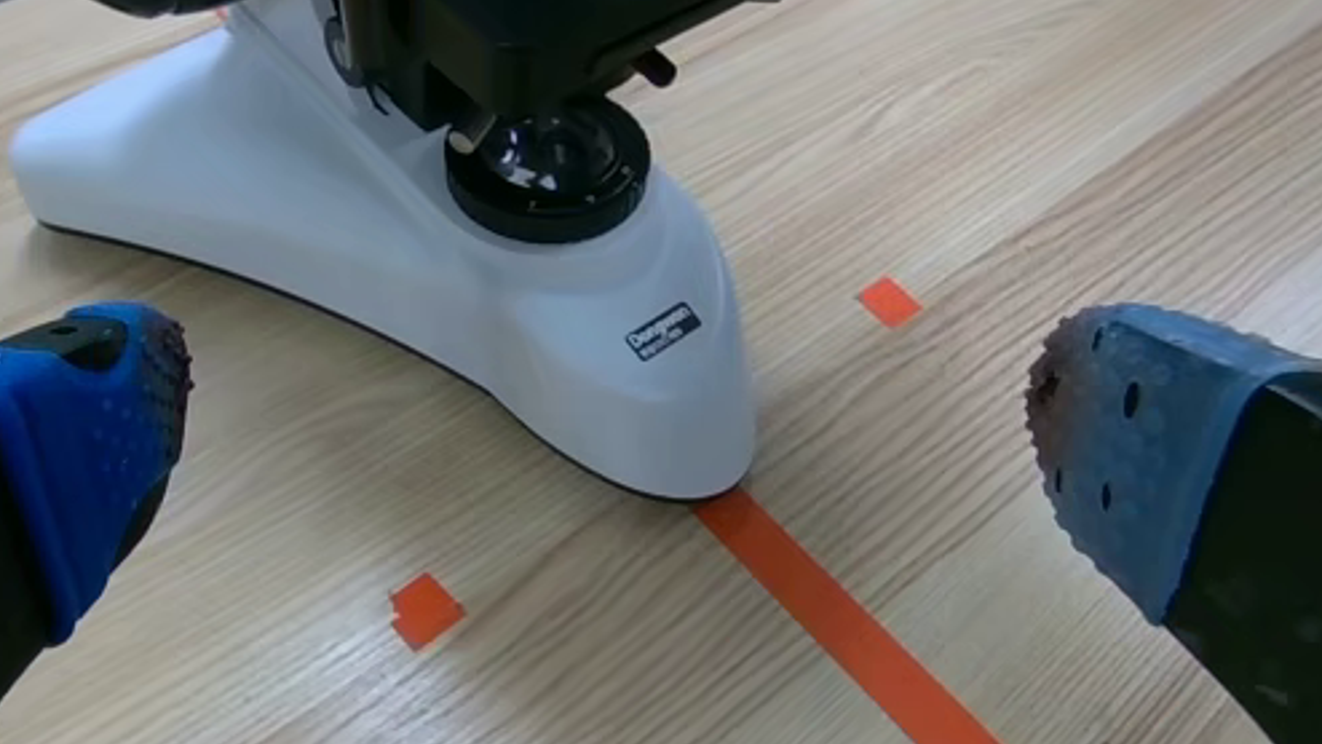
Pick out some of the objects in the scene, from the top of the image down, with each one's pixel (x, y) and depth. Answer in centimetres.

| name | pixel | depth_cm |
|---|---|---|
| orange tape | [884, 298] | 40.4 |
| orange tape | [421, 608] | 32.1 |

